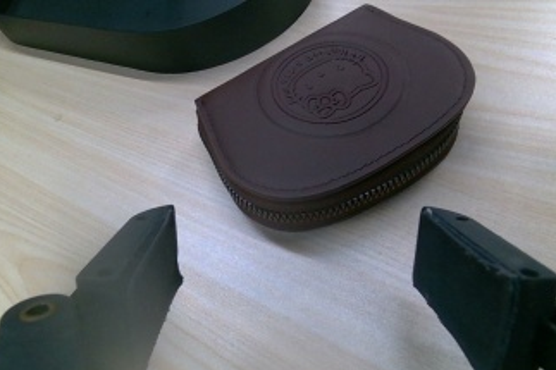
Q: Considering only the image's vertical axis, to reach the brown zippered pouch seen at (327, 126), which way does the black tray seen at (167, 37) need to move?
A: down
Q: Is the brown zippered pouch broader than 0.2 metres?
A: No
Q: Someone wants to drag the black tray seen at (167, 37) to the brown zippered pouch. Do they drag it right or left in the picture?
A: right
